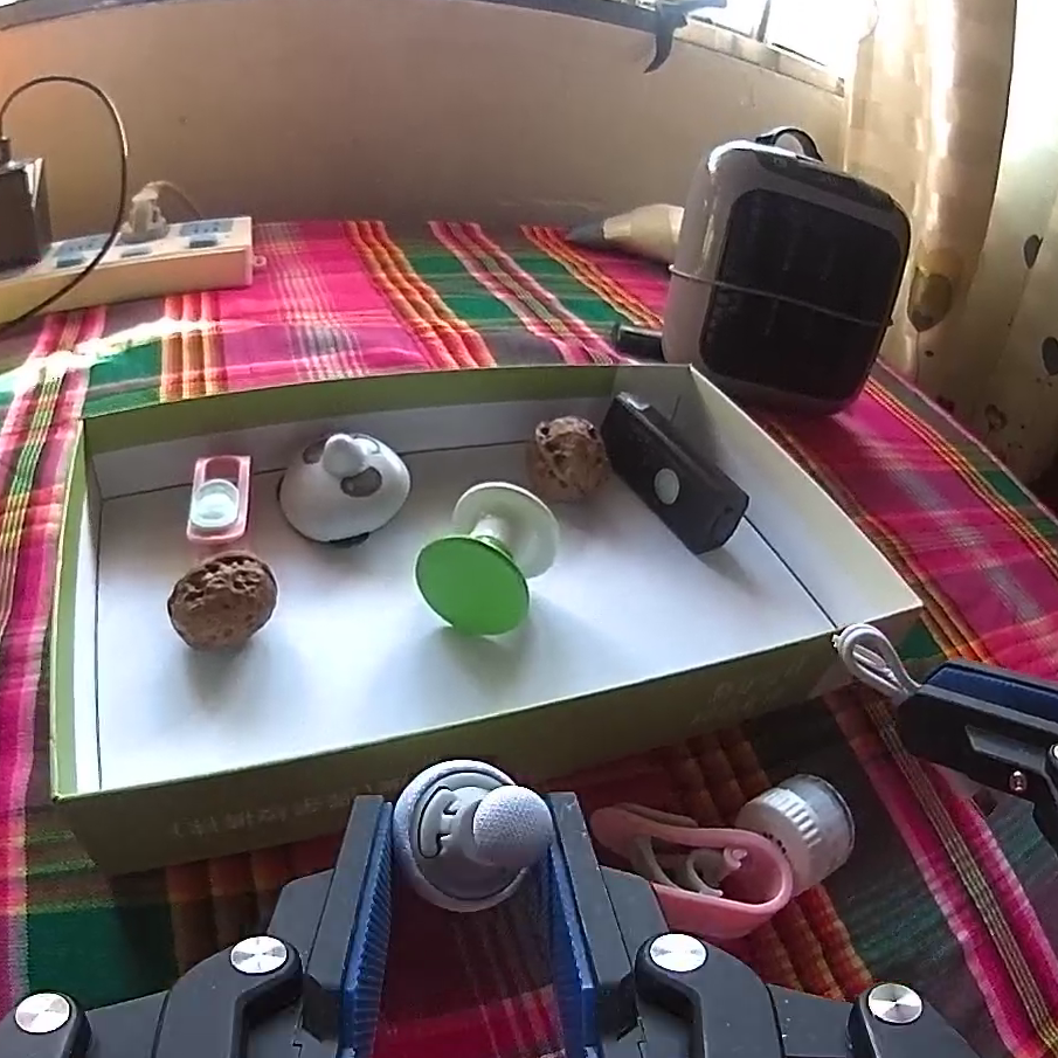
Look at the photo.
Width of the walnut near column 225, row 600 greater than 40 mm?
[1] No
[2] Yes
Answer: [1] No
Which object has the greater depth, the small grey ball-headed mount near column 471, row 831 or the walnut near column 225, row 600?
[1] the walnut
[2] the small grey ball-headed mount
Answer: [1] the walnut
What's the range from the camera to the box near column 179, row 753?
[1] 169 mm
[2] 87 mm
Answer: [1] 169 mm
